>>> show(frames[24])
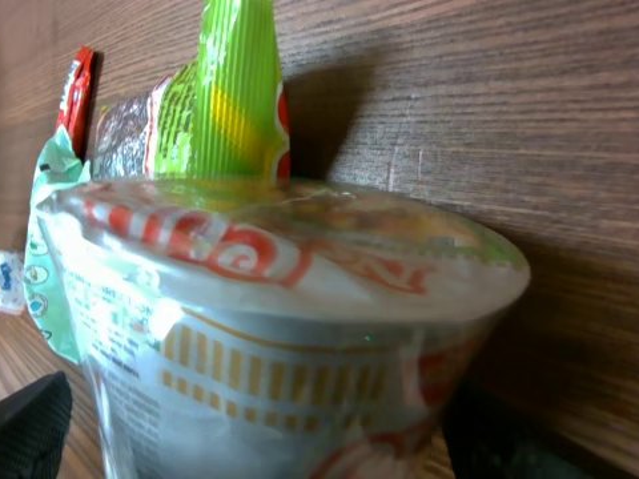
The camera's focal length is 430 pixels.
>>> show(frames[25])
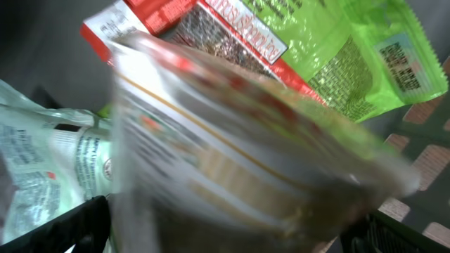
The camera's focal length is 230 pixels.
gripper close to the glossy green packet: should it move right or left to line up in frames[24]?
Left.

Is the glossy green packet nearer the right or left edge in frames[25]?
Right.

